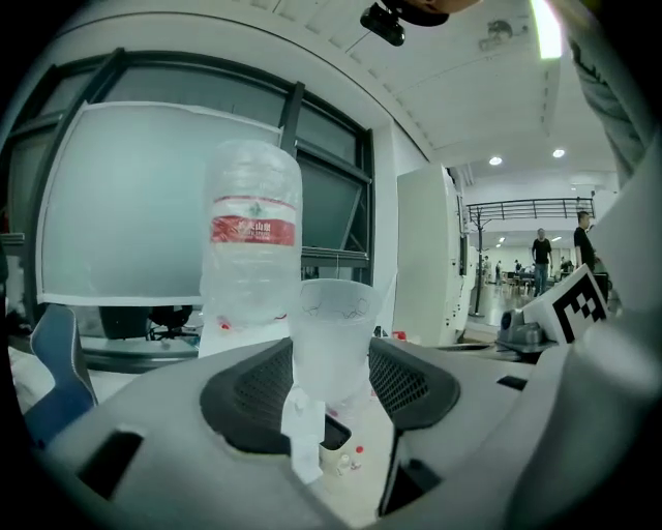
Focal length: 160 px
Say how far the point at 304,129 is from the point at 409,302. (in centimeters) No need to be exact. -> 171
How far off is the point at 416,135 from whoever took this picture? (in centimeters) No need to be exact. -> 155
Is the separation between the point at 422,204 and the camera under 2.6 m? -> yes
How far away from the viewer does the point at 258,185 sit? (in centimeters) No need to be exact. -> 29
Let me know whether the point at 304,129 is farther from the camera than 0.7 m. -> yes
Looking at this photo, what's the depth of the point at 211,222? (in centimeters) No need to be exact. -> 27
